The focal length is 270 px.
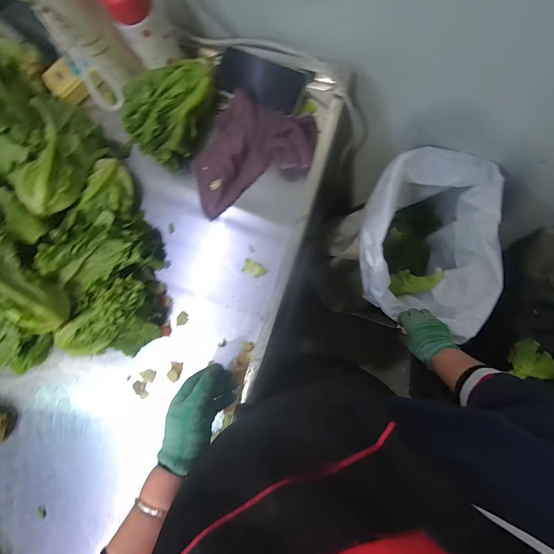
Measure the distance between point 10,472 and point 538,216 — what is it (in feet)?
4.675

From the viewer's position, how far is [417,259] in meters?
0.851

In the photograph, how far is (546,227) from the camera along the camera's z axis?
83.5 cm

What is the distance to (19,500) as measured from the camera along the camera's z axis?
1.579 ft

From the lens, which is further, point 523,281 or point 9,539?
point 523,281

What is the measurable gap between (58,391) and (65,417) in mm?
48

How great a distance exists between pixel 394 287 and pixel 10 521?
0.888m

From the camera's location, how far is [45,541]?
1.554 feet

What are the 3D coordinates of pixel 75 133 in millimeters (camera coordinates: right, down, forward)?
(-328, -234, 447)

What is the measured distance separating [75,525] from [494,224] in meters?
0.970

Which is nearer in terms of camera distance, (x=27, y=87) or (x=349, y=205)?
(x=27, y=87)

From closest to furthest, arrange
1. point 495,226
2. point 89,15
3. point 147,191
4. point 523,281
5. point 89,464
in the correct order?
point 89,15
point 89,464
point 495,226
point 523,281
point 147,191

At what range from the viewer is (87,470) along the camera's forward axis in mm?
470

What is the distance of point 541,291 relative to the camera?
2.715 ft

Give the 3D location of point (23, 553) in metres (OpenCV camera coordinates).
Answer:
(-0.438, 0.477, 0.473)

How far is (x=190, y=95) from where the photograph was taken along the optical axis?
1.464ft

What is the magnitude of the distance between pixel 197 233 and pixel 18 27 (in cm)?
96.9

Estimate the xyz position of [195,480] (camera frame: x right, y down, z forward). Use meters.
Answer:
(-0.081, 0.202, 0.272)

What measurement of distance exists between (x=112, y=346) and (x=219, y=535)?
37.5cm

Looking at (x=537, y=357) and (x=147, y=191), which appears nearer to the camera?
(x=537, y=357)

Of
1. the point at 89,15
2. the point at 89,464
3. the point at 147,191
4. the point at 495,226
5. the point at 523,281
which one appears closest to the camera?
the point at 89,15

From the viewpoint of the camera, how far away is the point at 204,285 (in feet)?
4.750

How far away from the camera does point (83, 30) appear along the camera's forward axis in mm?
396
